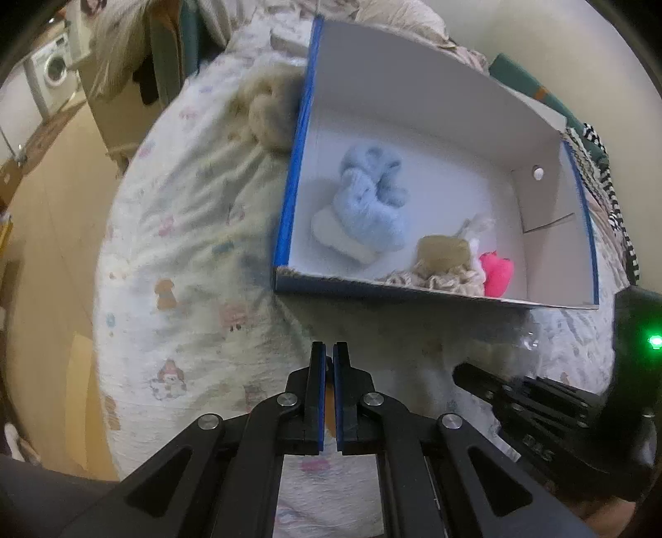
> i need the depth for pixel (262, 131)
23.2 centimetres
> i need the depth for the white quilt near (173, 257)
19.0 centimetres
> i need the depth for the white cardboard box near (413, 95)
21.2 centimetres
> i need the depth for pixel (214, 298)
18.7 centimetres
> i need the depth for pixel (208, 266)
19.4 centimetres
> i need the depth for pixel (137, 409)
13.3 centimetres
